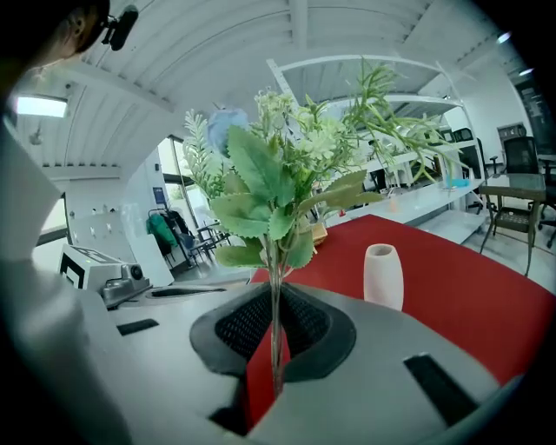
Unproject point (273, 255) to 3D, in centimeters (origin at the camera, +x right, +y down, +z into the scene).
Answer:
(-0.3, 3.1, 10.6)

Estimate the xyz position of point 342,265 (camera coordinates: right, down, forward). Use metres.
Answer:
(0.182, 0.130, 0.333)

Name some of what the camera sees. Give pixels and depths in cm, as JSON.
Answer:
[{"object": "small cream ceramic vase", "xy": [383, 275], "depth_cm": 12.6}, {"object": "stems", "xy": [277, 303], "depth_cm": 9.8}]

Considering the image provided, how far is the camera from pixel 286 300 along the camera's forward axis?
93mm

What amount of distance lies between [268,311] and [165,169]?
4.766 meters

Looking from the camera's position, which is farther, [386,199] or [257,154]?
[386,199]

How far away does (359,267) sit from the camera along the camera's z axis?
0.967 ft

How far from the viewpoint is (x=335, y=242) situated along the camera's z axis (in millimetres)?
491

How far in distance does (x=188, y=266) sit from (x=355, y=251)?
11.079ft

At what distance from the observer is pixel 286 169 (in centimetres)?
9.9

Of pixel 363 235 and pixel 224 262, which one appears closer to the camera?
pixel 224 262

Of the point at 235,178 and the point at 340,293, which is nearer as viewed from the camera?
the point at 235,178

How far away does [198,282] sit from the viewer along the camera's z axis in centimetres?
183.5

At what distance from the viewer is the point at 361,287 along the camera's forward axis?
0.231m

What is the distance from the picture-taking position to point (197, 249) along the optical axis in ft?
9.030

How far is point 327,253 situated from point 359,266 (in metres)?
0.139

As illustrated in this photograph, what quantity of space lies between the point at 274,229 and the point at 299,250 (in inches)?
1.28

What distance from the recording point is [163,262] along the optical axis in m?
1.941
